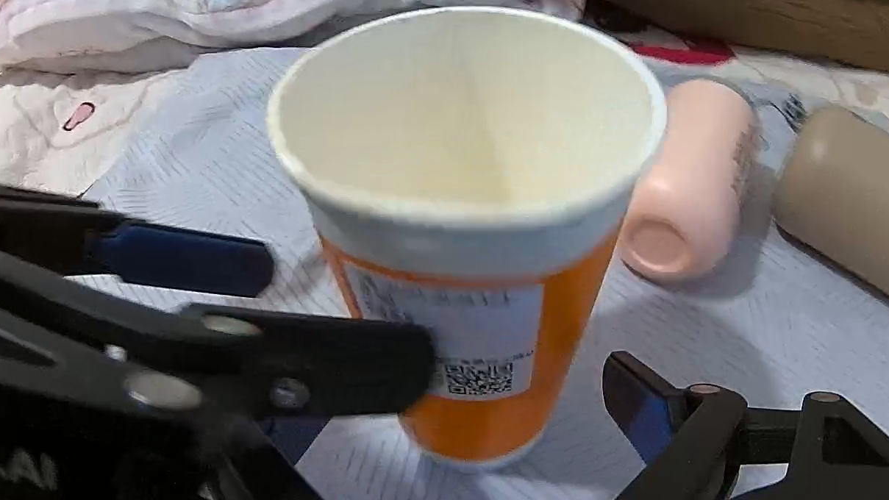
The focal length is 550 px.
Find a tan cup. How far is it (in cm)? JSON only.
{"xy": [465, 156], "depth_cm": 13.7}
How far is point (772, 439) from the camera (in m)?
0.084
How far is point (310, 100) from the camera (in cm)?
11.0
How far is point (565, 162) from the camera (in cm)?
12.7
